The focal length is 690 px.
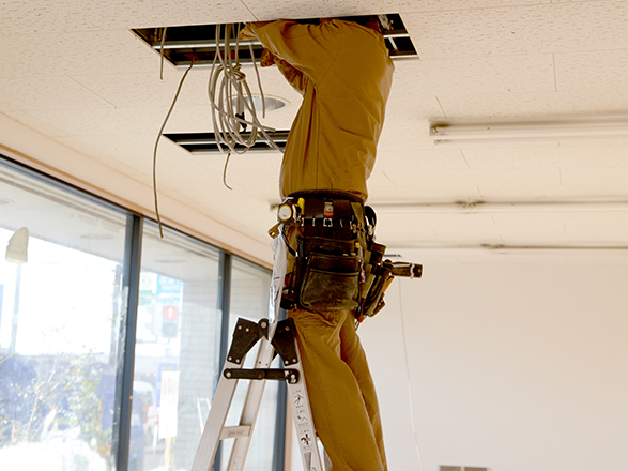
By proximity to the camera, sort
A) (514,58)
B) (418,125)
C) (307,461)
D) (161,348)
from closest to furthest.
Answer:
(307,461)
(514,58)
(418,125)
(161,348)

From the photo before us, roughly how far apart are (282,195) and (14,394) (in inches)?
83.6

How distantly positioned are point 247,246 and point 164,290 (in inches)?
56.5

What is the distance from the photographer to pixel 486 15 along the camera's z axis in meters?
2.12

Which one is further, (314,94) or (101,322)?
(101,322)

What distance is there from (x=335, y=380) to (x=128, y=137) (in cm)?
217

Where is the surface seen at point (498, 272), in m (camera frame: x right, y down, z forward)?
(1.74, 0.35, 6.62)

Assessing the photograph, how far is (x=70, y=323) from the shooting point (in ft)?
11.9

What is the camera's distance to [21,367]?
3275 mm

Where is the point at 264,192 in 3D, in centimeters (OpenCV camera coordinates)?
(-31, -28, 441)

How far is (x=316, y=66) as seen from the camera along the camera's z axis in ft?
6.19

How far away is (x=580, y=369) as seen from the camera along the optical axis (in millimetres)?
6270

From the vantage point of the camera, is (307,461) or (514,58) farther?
(514,58)

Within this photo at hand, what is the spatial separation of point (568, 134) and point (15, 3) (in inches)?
87.7

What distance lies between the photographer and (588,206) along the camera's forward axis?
4334mm

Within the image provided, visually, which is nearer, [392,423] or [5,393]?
[5,393]

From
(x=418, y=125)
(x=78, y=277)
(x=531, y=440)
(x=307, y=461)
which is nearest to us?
(x=307, y=461)

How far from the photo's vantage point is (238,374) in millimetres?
1630

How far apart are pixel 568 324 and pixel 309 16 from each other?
5070 mm

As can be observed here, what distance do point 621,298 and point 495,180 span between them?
3.05 m

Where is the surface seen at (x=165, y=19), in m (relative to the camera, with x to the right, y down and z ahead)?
(-0.47, -0.68, 2.17)

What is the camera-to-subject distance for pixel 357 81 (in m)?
1.86

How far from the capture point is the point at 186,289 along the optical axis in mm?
5014
